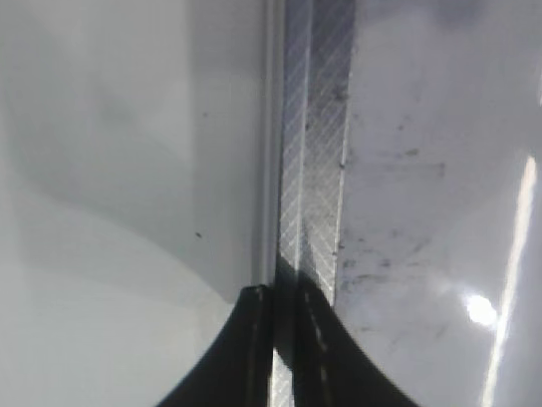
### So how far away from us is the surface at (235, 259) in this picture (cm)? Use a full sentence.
The surface at (235, 259) has a depth from the camera of 13.4 cm.

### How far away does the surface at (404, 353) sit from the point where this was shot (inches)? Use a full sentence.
Along the camera's viewing axis, the surface at (404, 353) is 5.7 in out.

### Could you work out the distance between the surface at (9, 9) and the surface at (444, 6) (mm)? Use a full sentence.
A string stretched from the surface at (9, 9) to the surface at (444, 6) would measure 95 mm.

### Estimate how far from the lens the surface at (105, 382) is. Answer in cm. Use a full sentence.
Measured from the camera, the surface at (105, 382) is 13.7 cm away.

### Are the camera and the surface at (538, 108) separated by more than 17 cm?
No

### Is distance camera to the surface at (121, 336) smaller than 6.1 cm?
No

